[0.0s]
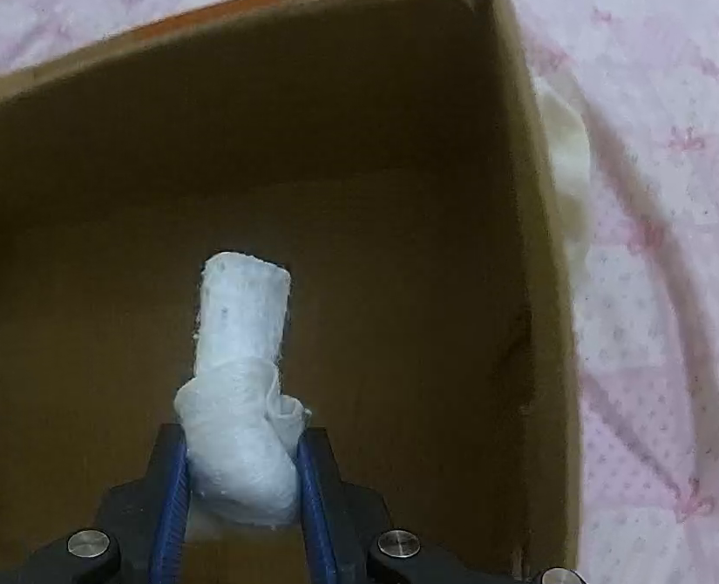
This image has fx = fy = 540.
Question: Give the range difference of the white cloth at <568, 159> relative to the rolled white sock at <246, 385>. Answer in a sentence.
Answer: It's 0.136 m deeper.

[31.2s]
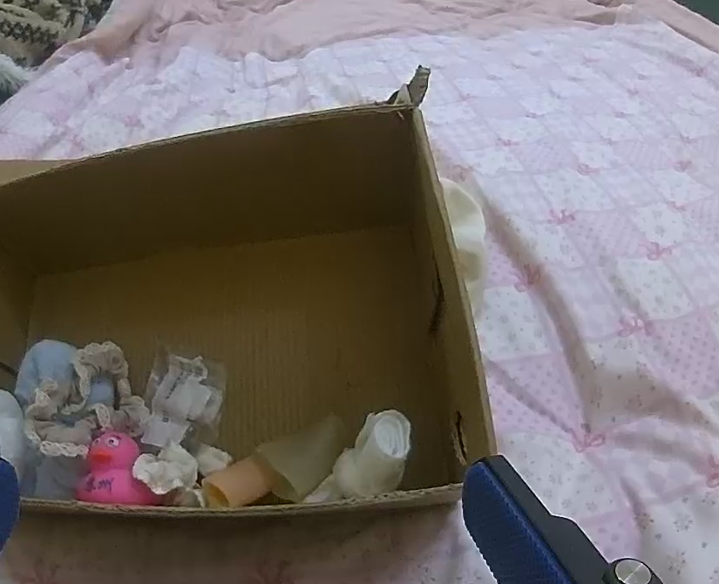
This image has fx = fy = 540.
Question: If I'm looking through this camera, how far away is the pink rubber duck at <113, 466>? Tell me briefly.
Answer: Estimated at 0.238 m.

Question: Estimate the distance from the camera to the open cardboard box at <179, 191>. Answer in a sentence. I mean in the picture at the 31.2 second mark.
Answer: The open cardboard box at <179, 191> sits about 0.293 m away.

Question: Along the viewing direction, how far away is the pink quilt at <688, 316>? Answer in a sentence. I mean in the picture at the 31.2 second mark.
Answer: I'd say 0.331 m.

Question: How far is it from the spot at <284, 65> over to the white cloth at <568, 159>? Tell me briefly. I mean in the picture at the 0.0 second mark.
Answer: About 0.160 m apart.

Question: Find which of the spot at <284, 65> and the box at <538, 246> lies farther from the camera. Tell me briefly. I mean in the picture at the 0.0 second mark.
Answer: The spot at <284, 65>.

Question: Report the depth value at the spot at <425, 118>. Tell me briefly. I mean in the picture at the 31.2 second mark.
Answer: Close to 0.579 m.

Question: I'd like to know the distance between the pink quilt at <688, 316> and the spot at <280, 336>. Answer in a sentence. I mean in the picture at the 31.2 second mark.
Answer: That's roughly 0.285 m.

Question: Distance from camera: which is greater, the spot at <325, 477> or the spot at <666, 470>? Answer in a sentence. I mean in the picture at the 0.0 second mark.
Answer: The spot at <666, 470> is more distant.

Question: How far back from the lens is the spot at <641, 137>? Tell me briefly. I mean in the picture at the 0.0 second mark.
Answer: Looks like 0.272 m.

